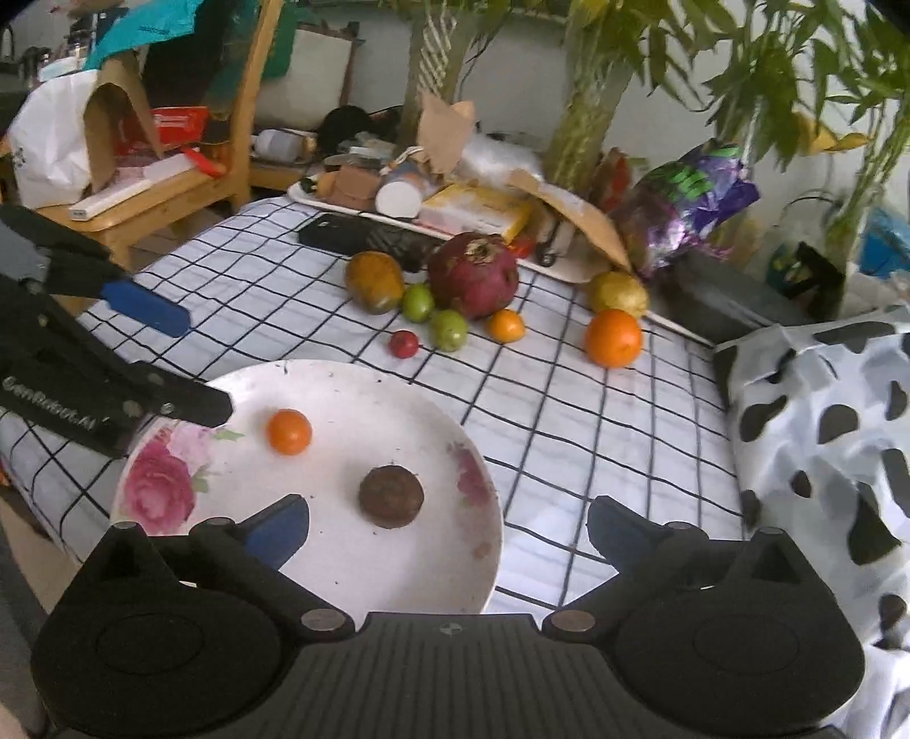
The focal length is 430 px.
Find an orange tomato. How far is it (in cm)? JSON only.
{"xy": [504, 327], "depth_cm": 34.6}
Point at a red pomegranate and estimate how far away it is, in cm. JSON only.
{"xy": [472, 273], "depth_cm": 32.8}
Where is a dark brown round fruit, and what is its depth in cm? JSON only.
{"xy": [390, 496], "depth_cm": 20.9}
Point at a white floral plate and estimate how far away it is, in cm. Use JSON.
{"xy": [185, 476], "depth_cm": 20.8}
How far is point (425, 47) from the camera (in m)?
0.454
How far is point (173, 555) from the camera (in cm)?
7.4
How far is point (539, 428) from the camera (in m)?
0.296
